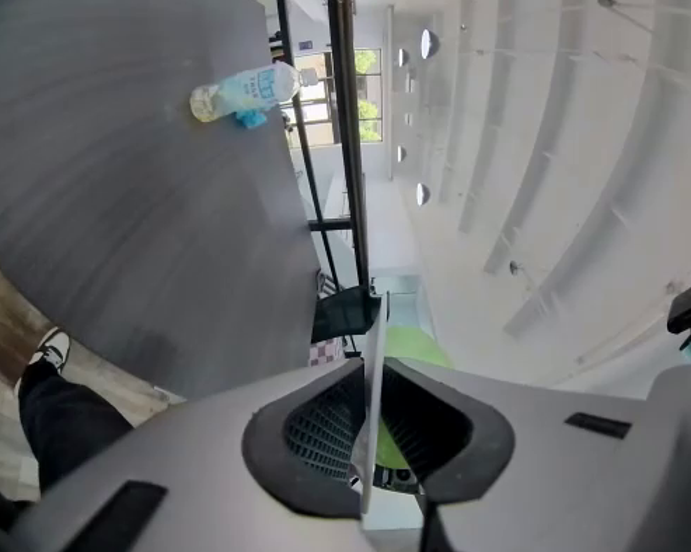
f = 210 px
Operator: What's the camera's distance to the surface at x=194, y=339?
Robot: 0.31 m
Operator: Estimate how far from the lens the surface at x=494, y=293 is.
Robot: 3.67 m
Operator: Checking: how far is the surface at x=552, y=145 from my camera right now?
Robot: 1.81 m
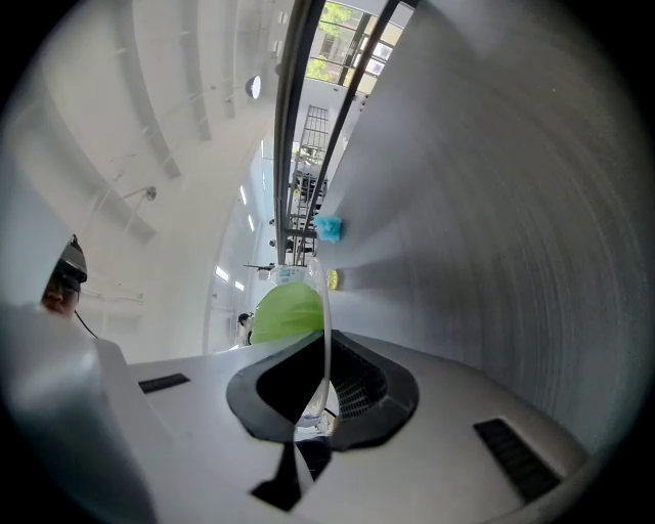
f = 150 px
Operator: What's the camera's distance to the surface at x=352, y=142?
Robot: 0.41 m
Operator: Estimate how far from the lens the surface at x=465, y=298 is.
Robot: 0.10 m
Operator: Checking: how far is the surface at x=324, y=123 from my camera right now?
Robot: 4.43 m
